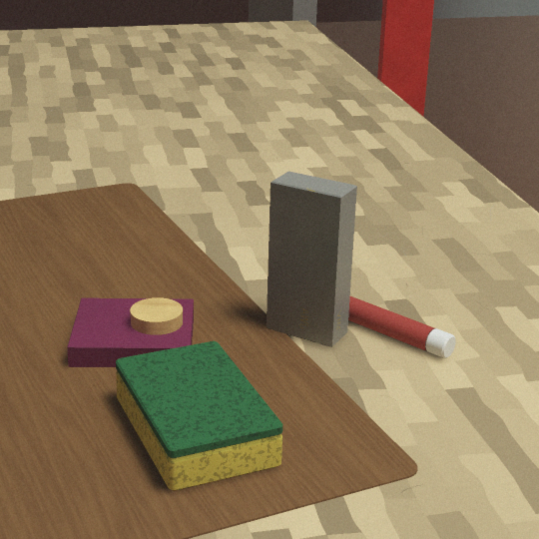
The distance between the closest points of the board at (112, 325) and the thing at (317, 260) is 5 centimetres.
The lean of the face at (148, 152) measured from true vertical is 90 degrees.
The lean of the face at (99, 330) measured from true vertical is 90 degrees.
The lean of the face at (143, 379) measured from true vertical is 90 degrees.
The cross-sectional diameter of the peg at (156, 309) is 3 centimetres.
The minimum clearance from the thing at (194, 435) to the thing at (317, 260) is 7 centimetres.
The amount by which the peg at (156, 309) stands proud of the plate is 1 centimetre.
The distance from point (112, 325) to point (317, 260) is 13 centimetres.
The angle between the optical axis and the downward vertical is 65 degrees.
